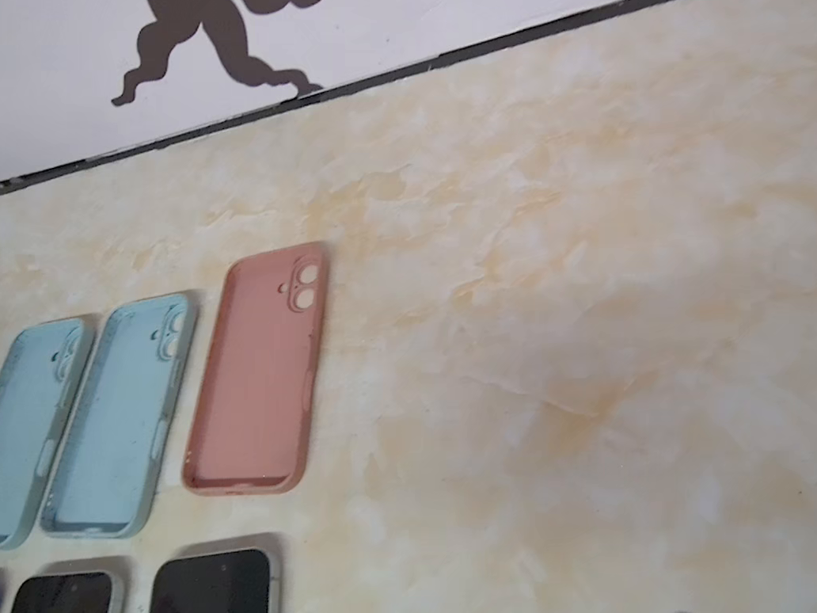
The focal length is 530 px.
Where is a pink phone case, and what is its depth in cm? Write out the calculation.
Position in the image: (249, 435)
Edge pixels: (240, 493), (270, 252)
Size in the image = sqrt((270 - 240)^2 + (493 - 252)^2) = 243 px
Actual size: about 15.4 cm
Depth = focal length * actual size / size in the image = 530 * 15.4 / 243 = 33.6 cm
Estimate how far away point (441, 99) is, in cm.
38.7
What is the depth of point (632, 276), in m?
0.279
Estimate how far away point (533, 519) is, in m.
0.241
